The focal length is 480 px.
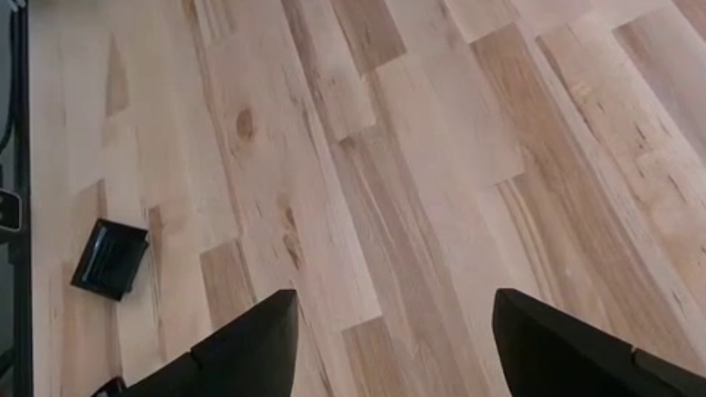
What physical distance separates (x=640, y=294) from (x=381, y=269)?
6.35 inches

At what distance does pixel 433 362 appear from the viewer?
11.84 inches

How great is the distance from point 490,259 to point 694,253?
0.117 m

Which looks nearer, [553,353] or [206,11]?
[553,353]

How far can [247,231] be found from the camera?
1.262ft

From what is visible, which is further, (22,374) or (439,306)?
(22,374)

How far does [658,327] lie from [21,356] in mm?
499

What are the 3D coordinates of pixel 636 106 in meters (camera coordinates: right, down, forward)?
(0.188, -0.061, 0.317)

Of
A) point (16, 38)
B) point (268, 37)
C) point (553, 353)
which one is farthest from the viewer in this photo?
point (16, 38)

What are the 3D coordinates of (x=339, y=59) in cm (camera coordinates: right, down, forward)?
(-1.2, -11.9, 41.7)

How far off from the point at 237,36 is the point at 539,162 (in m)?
0.309

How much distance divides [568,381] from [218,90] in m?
0.432

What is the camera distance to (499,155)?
1.104 feet

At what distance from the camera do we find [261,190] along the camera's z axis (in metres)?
0.396

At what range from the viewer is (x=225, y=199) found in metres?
0.404

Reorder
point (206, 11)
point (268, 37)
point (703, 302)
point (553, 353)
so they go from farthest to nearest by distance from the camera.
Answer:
point (206, 11) > point (268, 37) > point (703, 302) > point (553, 353)

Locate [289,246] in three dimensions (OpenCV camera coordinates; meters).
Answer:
(-0.049, 0.037, 0.368)

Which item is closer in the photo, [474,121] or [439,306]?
[439,306]

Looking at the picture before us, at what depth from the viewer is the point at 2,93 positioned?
57.3 cm

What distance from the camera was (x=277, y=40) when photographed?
0.450 meters

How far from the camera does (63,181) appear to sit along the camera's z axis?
48.1 cm

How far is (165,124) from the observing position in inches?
18.18

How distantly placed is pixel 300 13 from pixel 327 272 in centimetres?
25.0
